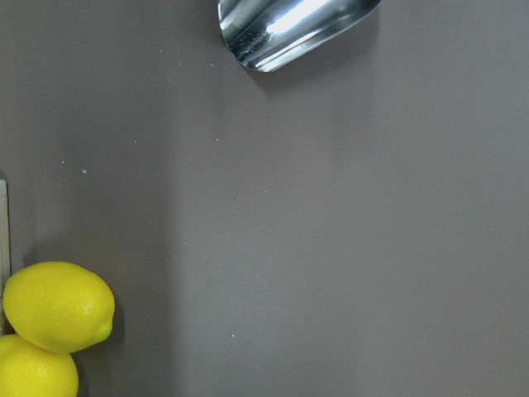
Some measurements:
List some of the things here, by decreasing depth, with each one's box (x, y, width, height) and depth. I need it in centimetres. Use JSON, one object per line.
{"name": "shiny metal scoop", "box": [217, 0, 164, 72], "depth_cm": 30.9}
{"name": "yellow lemon", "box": [0, 334, 79, 63], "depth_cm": 29.8}
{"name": "yellow lemon", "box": [3, 261, 112, 92], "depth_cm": 29.0}

